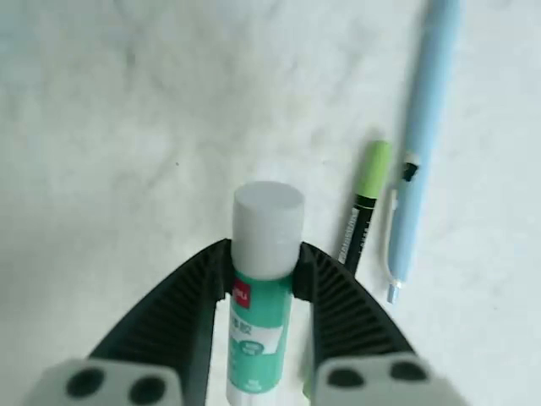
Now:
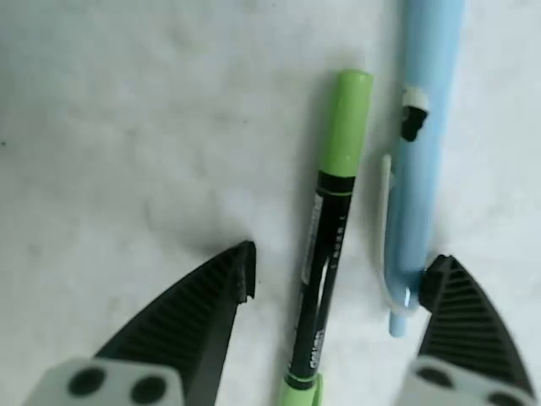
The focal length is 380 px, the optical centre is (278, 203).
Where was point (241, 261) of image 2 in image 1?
on the gripper
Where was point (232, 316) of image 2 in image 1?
on the gripper
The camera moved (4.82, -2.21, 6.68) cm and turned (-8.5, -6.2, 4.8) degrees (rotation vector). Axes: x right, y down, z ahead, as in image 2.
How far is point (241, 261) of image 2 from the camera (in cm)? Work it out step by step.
Same point in image 1: it moves with the camera, so can't triangulate
Depth ≈ 12.0 cm
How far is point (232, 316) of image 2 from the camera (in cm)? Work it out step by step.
Same point in image 1: it moves with the camera, so can't triangulate
Depth ≈ 11.6 cm
